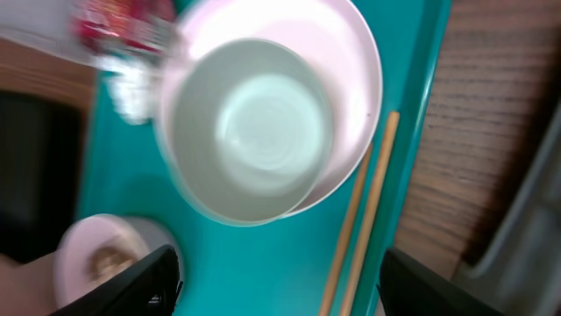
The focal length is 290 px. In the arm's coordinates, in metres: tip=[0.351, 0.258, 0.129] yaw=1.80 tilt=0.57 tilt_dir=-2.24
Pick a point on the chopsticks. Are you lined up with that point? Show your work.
Chopsticks: pixel (365, 229)
Going straight down, the gripper lands at: (341, 205)
Error right in the picture ~ 0.018 m
Error up in the picture ~ -0.015 m
Picture right, in the arm's axes = (cos(yaw), sin(yaw)) = (cos(1.80), sin(1.80)) = (-0.227, 0.974)
Picture up, in the arm's axes = (-sin(yaw), cos(yaw)) = (-0.974, -0.227)
Move = error right * picture right + error up * picture up = 0.018 * (-0.227, 0.974) + (-0.015) * (-0.974, -0.227) = (0.011, 0.021) m
New position = tip + move = (0.351, 0.258) + (0.011, 0.021) = (0.362, 0.279) m
Length of the move = sqrt(0.011**2 + 0.021**2) = 0.024 m
Lined up (within 0.02 m)? 0.024 >= 0.02, so no
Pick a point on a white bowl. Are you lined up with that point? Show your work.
White bowl: pixel (255, 124)
Going straight down, the gripper lands at: (341, 205)
Error right in the picture ~ -0.069 m
Error up in the picture ~ 0.063 m
Picture right, in the arm's axes = (cos(yaw), sin(yaw)) = (cos(1.80), sin(1.80)) = (-0.227, 0.974)
Picture up, in the arm's axes = (-sin(yaw), cos(yaw)) = (-0.974, -0.227)
Move = error right * picture right + error up * picture up = -0.069 * (-0.227, 0.974) + 0.063 * (-0.974, -0.227) = (-0.046, -0.082) m
New position = tip + move = (0.351, 0.258) + (-0.046, -0.082) = (0.305, 0.176) m
Length of the move = sqrt((-0.046)**2 + (-0.082)**2) = 0.094 m
Lined up (within 0.02 m)? 0.094 >= 0.02, so no
